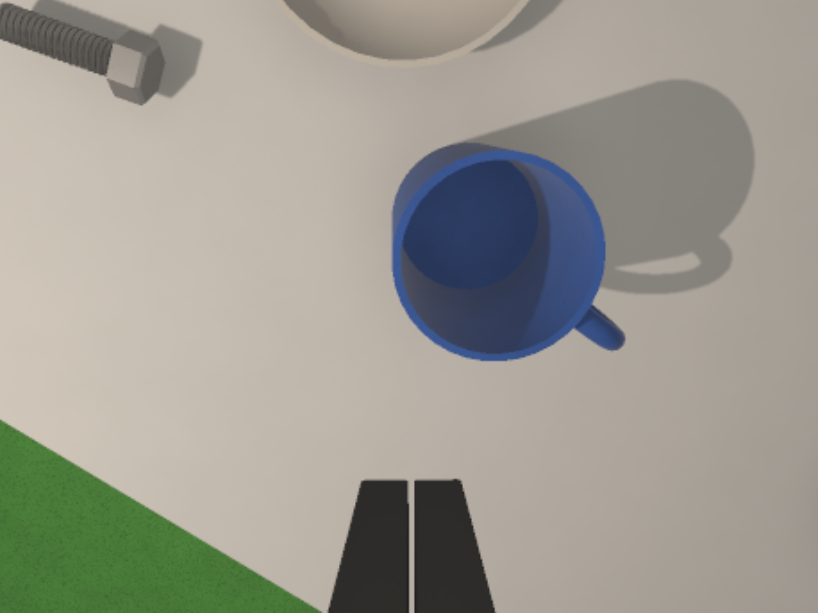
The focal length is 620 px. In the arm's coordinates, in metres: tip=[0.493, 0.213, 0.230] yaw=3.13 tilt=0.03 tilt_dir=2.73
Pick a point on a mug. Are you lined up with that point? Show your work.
Mug: at (499, 254)
Going straight down, the gripper lands at: (399, 271)
Gap right in the picture ≈ 0.050 m
Gap up in the picture ≈ 0.010 m
Picture right, in the arm's axes = (cos(yaw), sin(yaw)) = (cos(3.13), sin(3.13)) = (-1.000, 0.012)
Picture up, in the arm's axes = (-sin(yaw), cos(yaw)) = (-0.012, -1.000)
Move = gap right × picture right + gap up × picture up = 0.050 × (-1.000, 0.012) + 0.010 × (-0.012, -1.000) = (-0.050, -0.009) m
New position = tip + move = (0.493, 0.213) + (-0.050, -0.009) = (0.443, 0.204) m
Distance to move = √((-0.050)² + (-0.009)²) = 0.051 m
Lined up (within 0.02 m)? 0.051 ≥ 0.02, so no
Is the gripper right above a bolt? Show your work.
Bolt: at (118, 59)
Going straight down, the gripper lands at: (399, 271)
Gap right in the picture ≈ -0.115 m
Gap up in the picture ≈ 0.096 m
Picture right, in the arm's axes = (cos(yaw), sin(yaw)) = (cos(3.13), sin(3.13)) = (-1.000, 0.012)
Picture up, in the arm's axes = (-sin(yaw), cos(yaw)) = (-0.012, -1.000)
Move = gap right × picture right + gap up × picture up = -0.115 × (-1.000, 0.012) + 0.096 × (-0.012, -1.000) = (0.114, -0.097) m
New position = tip + move = (0.493, 0.213) + (0.114, -0.097) = (0.607, 0.116) m
Distance to move = √(0.114² + (-0.097)²) = 0.150 m
Lined up (within 0.02 m)? 0.150 ≥ 0.02, so no
